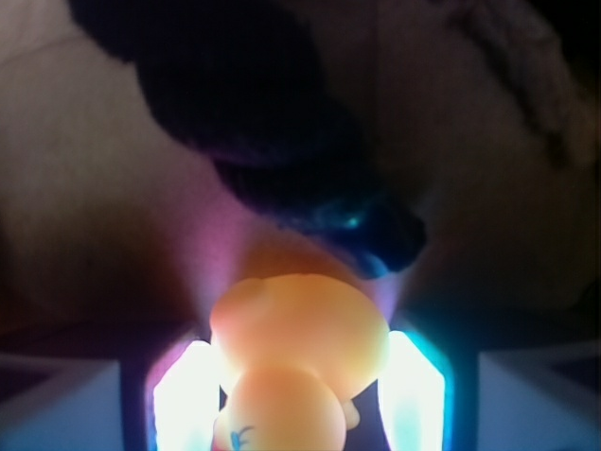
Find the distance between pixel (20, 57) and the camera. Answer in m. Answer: Roughly 0.041 m.
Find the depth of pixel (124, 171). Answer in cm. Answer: Pixel (124, 171) sits about 4.8 cm away.
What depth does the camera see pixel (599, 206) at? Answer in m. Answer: Roughly 0.052 m.
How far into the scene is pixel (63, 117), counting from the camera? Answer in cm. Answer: Somewhere near 4.5 cm.
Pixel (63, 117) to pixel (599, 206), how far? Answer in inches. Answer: Around 3.6 in, point to point.
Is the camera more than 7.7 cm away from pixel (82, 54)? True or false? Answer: False
